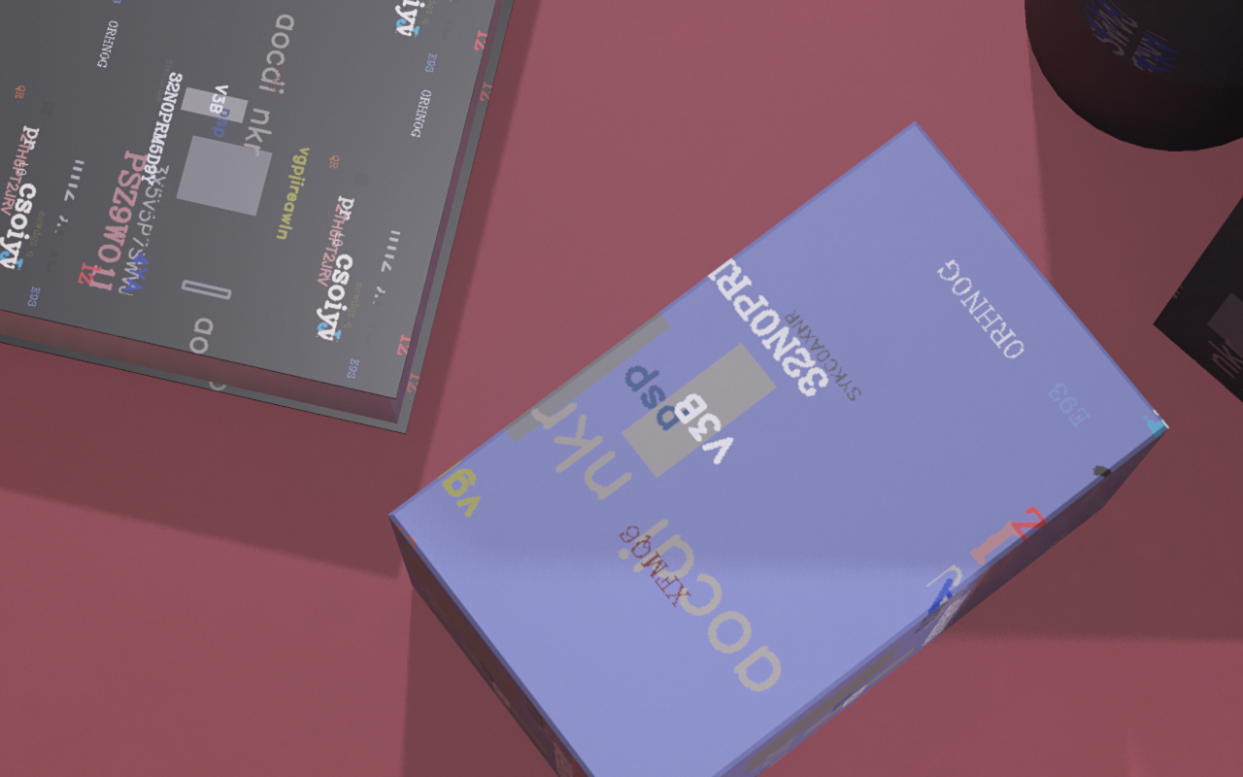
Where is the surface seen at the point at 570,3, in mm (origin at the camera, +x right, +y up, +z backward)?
(-10, 78, -635)

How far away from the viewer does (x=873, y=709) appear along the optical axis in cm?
60.3

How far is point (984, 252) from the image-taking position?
0.547m

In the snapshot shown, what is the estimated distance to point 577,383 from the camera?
1.774 feet

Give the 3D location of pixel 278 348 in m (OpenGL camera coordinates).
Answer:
(-0.064, 0.007, -0.585)

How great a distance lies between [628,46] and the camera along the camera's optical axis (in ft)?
2.075

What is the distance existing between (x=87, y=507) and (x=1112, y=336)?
203 mm

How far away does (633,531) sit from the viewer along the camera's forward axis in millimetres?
535

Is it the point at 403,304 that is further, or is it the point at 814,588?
the point at 403,304

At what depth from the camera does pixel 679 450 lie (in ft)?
1.766

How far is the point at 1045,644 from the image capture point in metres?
0.606

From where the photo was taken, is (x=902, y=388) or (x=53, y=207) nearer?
(x=902, y=388)

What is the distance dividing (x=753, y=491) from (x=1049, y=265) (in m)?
0.114

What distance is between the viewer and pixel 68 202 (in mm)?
591

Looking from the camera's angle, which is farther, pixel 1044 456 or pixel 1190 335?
pixel 1190 335

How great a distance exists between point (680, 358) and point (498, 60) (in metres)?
0.113

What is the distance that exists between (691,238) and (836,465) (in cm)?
9.9

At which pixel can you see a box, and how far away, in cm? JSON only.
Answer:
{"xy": [778, 483], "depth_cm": 53.7}
